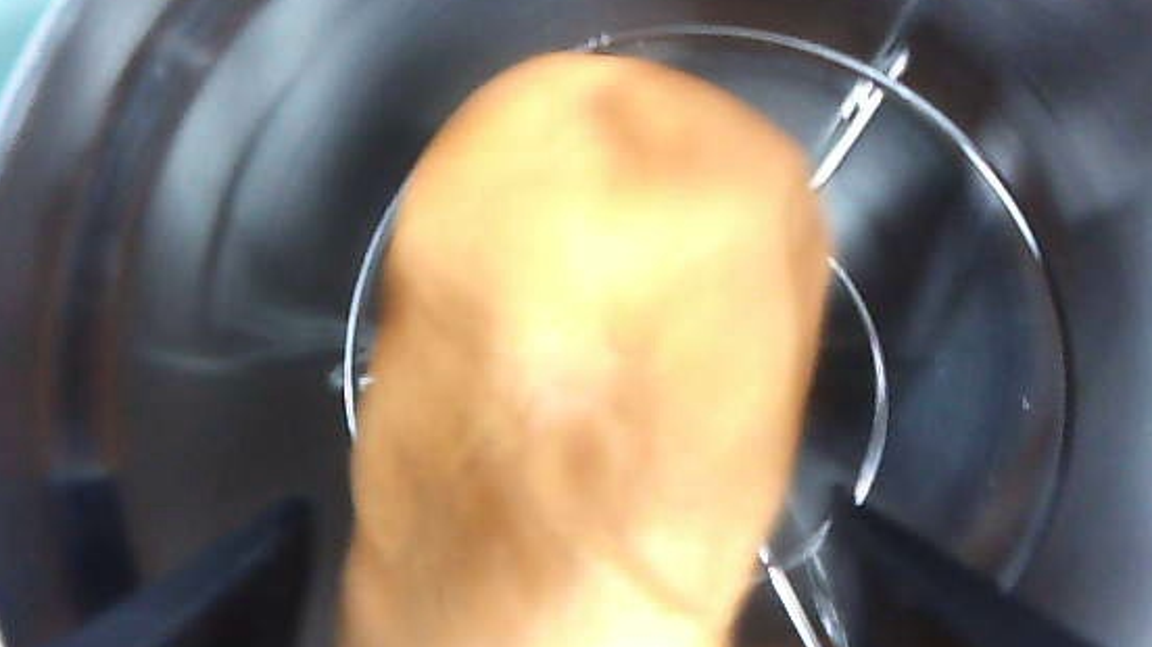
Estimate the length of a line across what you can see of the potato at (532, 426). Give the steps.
Real size ~ 4.9 cm
Opposite edges: (361, 399), (791, 467)
Apparent size = sqrt((791 - 361)**2 + (467 - 399)**2) = 435 px
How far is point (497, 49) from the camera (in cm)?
13.5
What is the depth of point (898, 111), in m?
0.154
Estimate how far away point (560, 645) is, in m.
0.098
